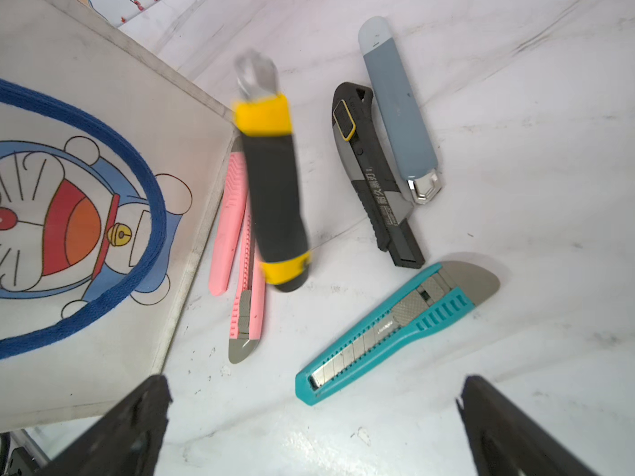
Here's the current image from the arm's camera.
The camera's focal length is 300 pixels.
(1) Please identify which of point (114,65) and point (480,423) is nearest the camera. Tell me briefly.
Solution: That's point (480,423).
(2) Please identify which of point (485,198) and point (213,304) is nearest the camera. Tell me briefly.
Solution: That's point (485,198).
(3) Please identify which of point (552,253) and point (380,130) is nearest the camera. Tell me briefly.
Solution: That's point (552,253).
